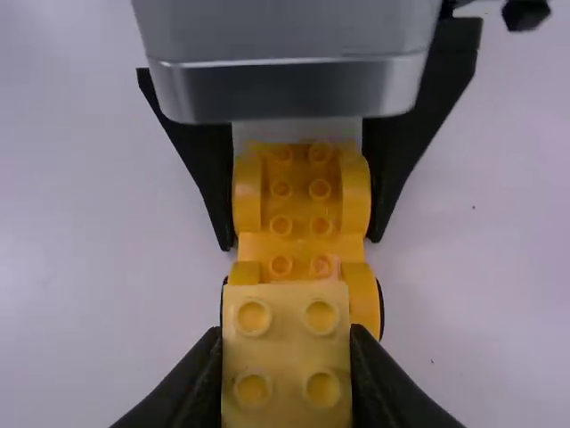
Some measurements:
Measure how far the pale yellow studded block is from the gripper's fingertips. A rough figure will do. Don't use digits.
seven millimetres
